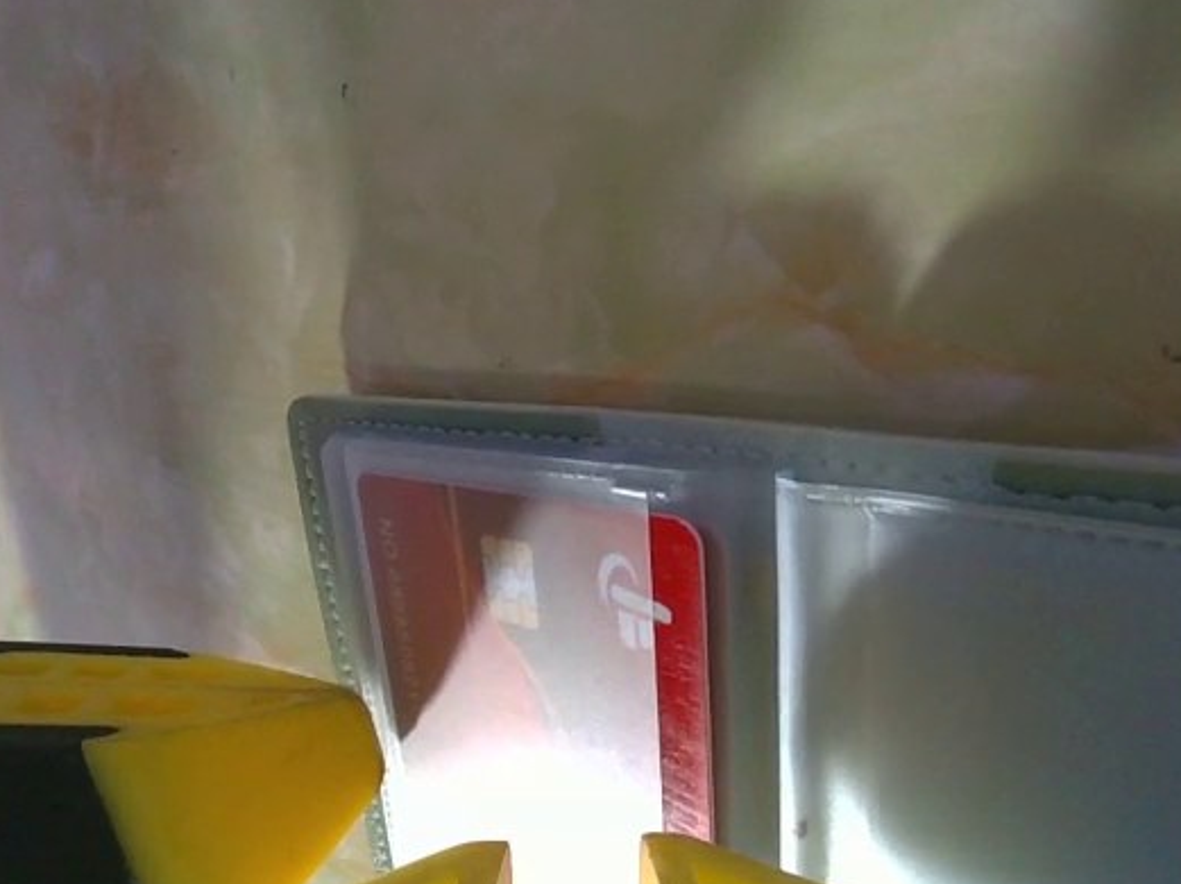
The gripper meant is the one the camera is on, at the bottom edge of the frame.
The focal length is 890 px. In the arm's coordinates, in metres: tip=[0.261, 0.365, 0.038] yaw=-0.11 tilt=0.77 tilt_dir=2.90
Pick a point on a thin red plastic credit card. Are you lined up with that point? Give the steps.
Thin red plastic credit card: pixel (508, 601)
Where the gripper would land if lowered vertically: (648, 825)
Error right in the picture ≈ -0.020 m
Error up in the picture ≈ 0.022 m
Picture right, in the arm's axes = (cos(yaw), sin(yaw)) = (cos(-0.11), sin(-0.11)) = (0.994, -0.110)
Picture up, in the arm's axes = (-sin(yaw), cos(yaw)) = (0.110, 0.994)
Move = error right · picture right + error up · picture up = -0.020 · (0.994, -0.110) + 0.022 · (0.110, 0.994) = (-0.017, 0.024) m
Target = tip + move = (0.261, 0.365) + (-0.017, 0.024) = (0.244, 0.389) m
Distance to move = √((-0.017)² + 0.024²) = 0.029 m
Lined up (within 0.02 m)? 0.029 ≥ 0.02, so no
